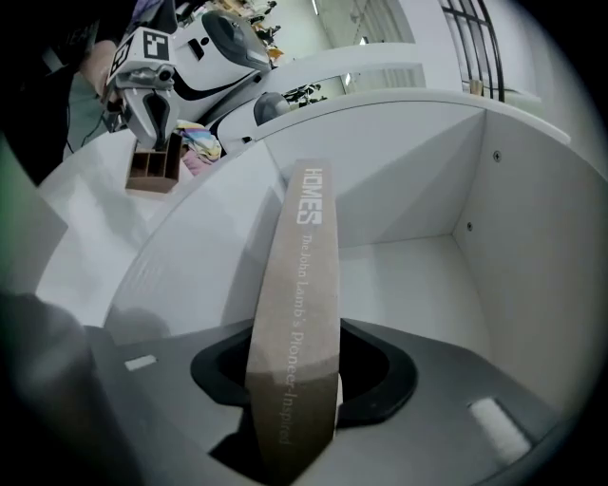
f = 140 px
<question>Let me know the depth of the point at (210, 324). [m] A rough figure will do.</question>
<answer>0.08 meters</answer>
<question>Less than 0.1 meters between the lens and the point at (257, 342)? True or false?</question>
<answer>True</answer>
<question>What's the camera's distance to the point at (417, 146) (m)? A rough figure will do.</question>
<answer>0.14 meters</answer>
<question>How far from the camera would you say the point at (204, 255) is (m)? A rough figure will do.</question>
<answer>0.09 meters</answer>
